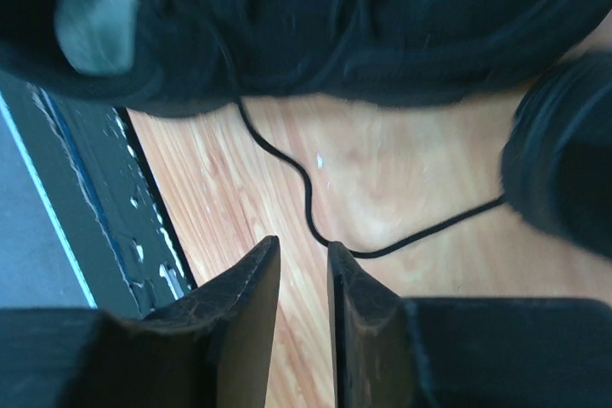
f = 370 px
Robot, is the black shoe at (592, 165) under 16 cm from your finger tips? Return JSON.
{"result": true}
